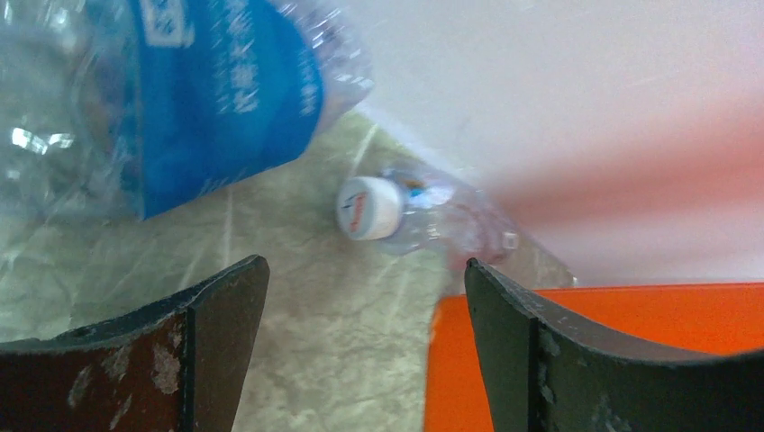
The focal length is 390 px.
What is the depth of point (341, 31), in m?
0.169
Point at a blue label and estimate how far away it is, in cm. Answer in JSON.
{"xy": [229, 89], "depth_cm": 12.1}
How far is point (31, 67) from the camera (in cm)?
9.4
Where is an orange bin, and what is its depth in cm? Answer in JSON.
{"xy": [704, 319], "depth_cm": 18.6}
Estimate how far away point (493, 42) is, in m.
0.183
